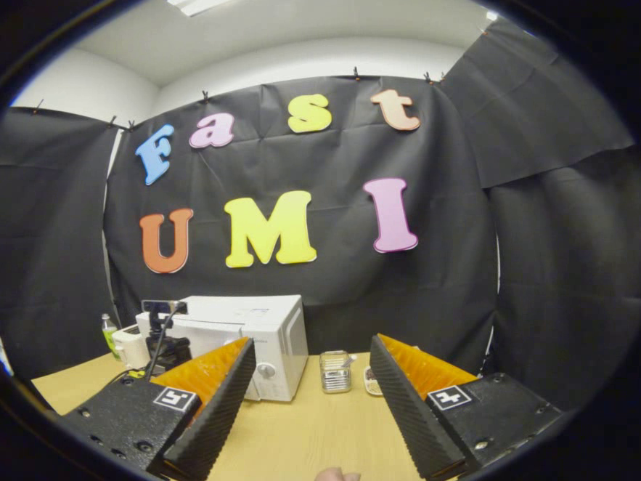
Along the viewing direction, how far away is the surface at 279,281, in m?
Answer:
Roughly 0.821 m from the viewpoint.
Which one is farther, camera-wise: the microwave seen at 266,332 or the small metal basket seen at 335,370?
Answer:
I think the small metal basket.
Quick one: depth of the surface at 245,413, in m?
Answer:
Roughly 0.363 m.
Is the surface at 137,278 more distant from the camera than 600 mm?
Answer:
Yes
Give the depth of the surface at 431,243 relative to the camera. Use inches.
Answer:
Estimated at 30.8 in.
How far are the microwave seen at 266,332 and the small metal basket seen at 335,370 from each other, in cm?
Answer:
I get 23.7 cm.
